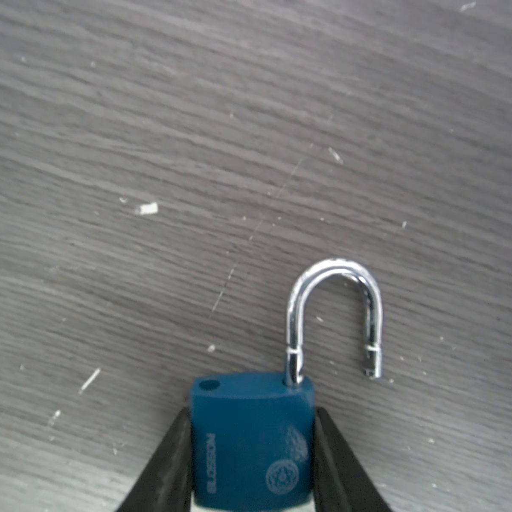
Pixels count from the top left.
- After a horizontal flip of the picture, would the small blue padlock located at (250, 411) sit further to the right or left than the shackle located at (330, 267)?
- Right
- If the image's left-right axis were reversed, which side of the small blue padlock located at (250, 411) would the shackle located at (330, 267) be on: left or right?
- Left
